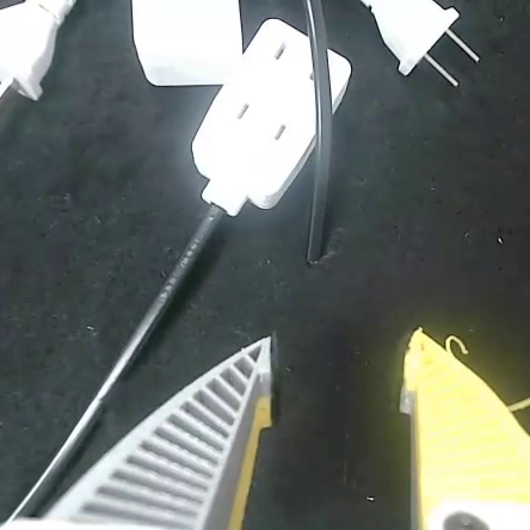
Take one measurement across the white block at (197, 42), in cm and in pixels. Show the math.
Actual size: about 2.9 cm
Endpoints: (135, 42), (241, 42)
Size in pixels = 241 - 135 = 106 px
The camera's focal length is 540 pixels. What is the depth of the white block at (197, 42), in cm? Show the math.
Distance from the camera = focal length * actual size / size in pixels = 540 * 2.9 / 106 = 14.8 cm
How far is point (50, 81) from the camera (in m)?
0.16
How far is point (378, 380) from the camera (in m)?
0.17
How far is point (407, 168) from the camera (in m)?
0.18
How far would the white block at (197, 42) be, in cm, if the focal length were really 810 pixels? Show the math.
Distance from the camera = focal length * actual size / size in pixels = 810 * 2.9 / 106 = 22.2 cm
